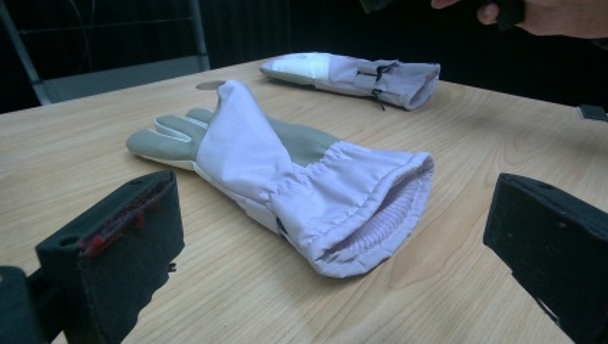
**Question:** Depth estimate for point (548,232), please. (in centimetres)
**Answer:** The camera is 7.1 centimetres from point (548,232).

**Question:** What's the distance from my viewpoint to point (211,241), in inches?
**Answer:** Somewhere near 7.4 inches.

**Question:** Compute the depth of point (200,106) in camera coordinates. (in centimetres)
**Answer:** It's 39.1 centimetres away.

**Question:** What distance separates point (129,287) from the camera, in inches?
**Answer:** Close to 2.6 inches.

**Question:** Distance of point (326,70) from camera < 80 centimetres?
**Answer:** yes

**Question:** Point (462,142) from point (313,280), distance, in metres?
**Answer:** Around 0.212 metres, point to point.

